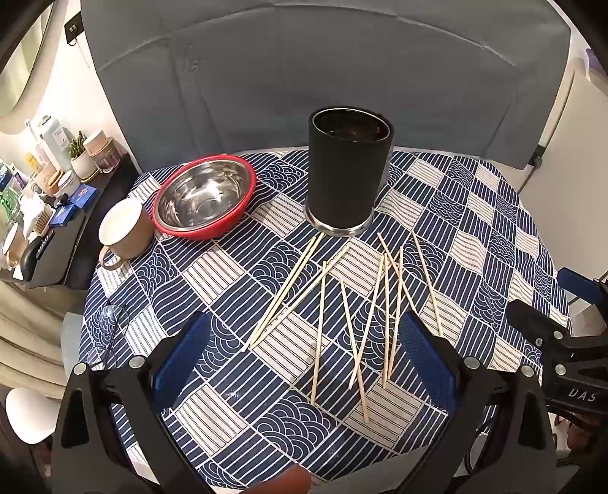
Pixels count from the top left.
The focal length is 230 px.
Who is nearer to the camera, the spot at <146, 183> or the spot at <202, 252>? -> Should be the spot at <202, 252>.
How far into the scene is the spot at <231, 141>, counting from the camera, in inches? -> The spot at <231, 141> sits about 18 in away.
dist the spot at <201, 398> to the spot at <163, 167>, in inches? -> That's roughly 20 in.
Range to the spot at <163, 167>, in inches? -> Roughly 19 in from the viewpoint.
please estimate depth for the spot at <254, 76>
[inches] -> The depth is 13 in.
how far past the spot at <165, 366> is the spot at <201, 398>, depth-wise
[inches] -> Looks like 6 in.
